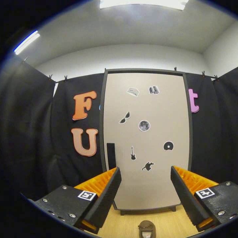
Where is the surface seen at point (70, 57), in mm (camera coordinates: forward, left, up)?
(1432, 913, 1198)

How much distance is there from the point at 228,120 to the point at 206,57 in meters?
1.519

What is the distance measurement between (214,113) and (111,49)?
1.763 m

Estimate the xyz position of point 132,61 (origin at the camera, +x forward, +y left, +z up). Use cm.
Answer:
(128.7, -14.3, 90.2)

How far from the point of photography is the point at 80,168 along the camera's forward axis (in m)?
0.925

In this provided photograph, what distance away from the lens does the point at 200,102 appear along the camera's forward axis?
859 mm

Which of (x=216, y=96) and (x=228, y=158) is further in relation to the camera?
(x=216, y=96)

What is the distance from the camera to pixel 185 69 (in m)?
1.177

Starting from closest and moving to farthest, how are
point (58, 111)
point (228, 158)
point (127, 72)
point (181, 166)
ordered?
point (181, 166)
point (127, 72)
point (228, 158)
point (58, 111)

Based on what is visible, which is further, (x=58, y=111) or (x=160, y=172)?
(x=58, y=111)

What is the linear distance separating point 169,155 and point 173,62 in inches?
59.77

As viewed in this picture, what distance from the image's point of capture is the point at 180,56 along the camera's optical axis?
1.251 meters

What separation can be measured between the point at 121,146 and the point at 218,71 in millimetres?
1818

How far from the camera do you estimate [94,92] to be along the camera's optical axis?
1080 mm

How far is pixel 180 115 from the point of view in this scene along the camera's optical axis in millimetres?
375

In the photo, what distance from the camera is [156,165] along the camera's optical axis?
362 millimetres

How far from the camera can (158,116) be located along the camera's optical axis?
39.0 cm

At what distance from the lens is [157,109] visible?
39.5cm

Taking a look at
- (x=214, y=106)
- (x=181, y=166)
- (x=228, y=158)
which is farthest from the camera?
(x=214, y=106)

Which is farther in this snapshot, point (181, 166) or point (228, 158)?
point (228, 158)

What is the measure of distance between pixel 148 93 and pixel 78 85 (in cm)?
102.6

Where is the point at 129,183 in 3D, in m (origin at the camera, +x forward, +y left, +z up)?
(0.365, -0.027, -0.294)

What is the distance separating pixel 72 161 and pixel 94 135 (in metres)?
0.426
